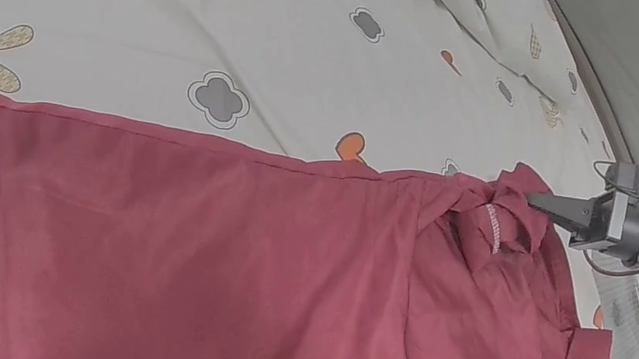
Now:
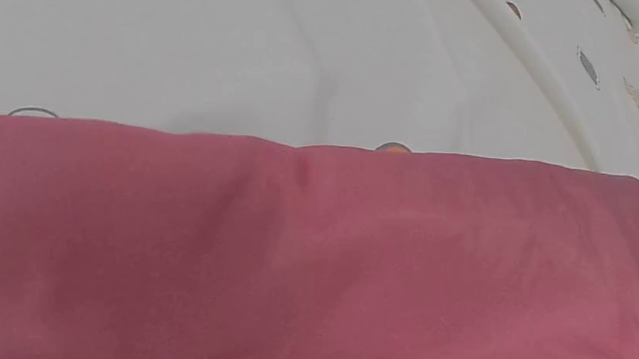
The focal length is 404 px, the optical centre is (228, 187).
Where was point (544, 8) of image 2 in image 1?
[409, 125]
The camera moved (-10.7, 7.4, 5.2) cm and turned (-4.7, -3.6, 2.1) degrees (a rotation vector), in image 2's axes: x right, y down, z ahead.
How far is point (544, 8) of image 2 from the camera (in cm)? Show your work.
In image 1: (409, 125)
Lens distortion: too large to triangulate
Estimated depth ≈ 31.2 cm
